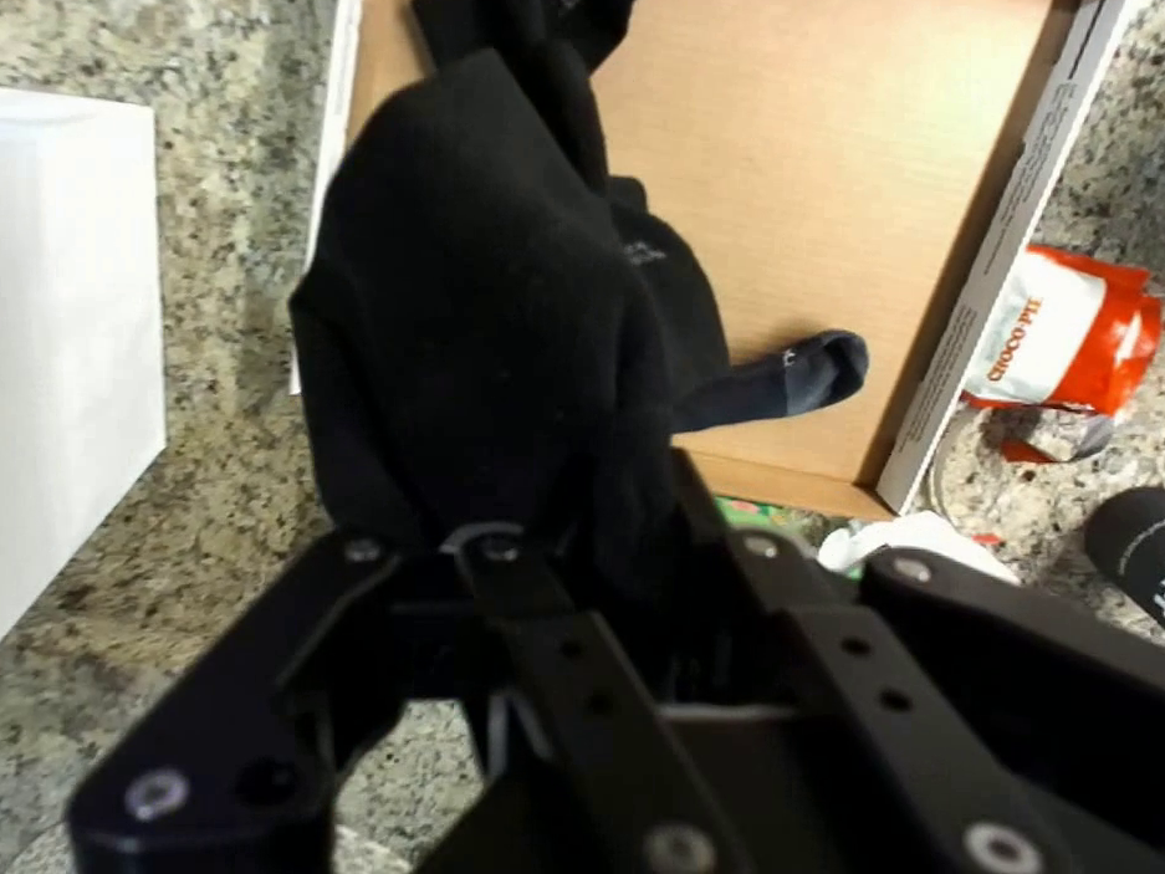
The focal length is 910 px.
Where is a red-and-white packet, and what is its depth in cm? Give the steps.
Location: (1064, 356)
Edges: (1051, 407), (1086, 257)
Size in the image = √((1086 − 1051)² + (407 − 257)²) = 154 px
Actual size ≈ 9.1 cm
Distance from the camera = focal length × actual size ÷ size in the image = 910 × 9.1 ÷ 154 = 53.8 cm
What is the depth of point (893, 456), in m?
0.611
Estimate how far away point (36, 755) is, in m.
0.606
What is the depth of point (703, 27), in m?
0.516
